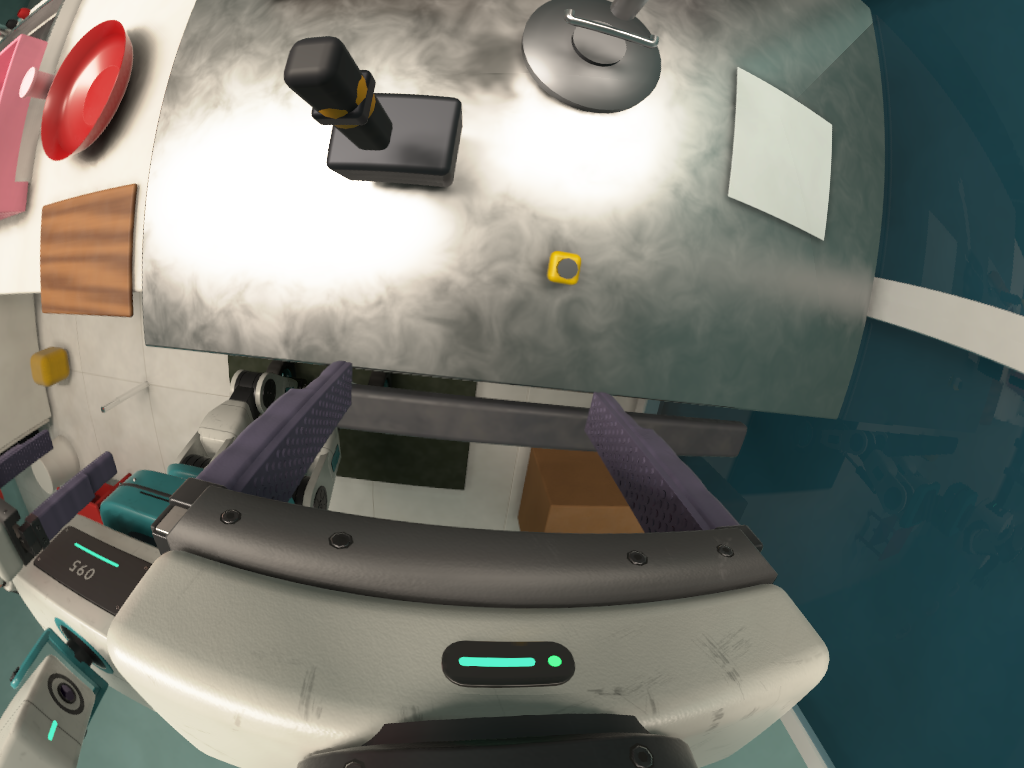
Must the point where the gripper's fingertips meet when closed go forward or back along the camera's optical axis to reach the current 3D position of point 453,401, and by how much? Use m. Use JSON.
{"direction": "forward", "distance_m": 0.288}

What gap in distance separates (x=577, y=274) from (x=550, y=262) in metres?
0.03

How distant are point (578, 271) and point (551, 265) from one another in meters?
0.03

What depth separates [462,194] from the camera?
1.406ft

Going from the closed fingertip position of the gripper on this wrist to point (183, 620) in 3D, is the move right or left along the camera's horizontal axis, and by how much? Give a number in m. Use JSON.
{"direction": "left", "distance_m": 0.027}

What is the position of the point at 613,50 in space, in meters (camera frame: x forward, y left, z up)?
(0.349, -0.123, 0.404)

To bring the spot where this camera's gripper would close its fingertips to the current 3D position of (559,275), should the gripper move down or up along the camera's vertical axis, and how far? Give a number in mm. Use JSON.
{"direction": "up", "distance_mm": 131}

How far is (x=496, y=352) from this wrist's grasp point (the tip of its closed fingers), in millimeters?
294

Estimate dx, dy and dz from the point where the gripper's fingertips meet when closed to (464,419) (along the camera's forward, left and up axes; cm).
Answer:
(29.4, 4.0, -3.8)

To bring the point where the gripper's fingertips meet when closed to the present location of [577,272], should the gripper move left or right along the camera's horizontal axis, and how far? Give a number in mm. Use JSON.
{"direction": "right", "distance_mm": 97}

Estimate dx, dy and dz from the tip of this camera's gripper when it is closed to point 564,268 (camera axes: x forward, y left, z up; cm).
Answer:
(22.4, -8.0, 13.8)

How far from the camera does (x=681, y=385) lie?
0.54 m

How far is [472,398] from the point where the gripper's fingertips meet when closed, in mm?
302

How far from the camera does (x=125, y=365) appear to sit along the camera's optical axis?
126.8cm

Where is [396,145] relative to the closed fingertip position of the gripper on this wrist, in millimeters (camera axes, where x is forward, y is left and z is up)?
(92, 82, 221)

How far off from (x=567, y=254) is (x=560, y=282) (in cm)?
3.4

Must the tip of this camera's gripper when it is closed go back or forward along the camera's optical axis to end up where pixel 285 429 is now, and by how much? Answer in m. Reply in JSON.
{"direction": "back", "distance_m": 0.089}

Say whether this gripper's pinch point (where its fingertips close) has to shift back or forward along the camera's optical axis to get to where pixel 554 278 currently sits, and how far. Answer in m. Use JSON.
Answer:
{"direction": "forward", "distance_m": 0.235}

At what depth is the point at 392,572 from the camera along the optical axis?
6.1 centimetres

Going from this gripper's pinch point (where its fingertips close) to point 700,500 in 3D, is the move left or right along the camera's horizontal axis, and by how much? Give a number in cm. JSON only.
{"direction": "right", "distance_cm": 8.3}
